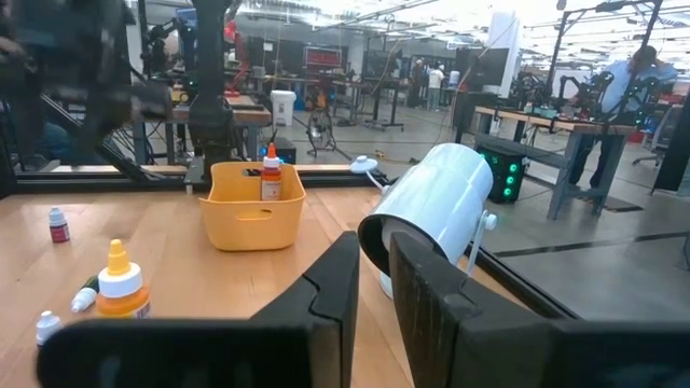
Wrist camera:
Turning the camera which way, right or left, would succeed in moving the bottle at pixel <123, 291> toward the centre of the frame? Format: JSON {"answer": "left"}
Excluding the object nearer the left edge of the view, which one remains, the white lamp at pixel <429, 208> or the bottle at pixel <123, 291>? Format: JSON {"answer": "the white lamp"}
If the photo were a map with north at the top, would the white lamp be south of the bottle at pixel <123, 291>? Format: JSON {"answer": "no"}
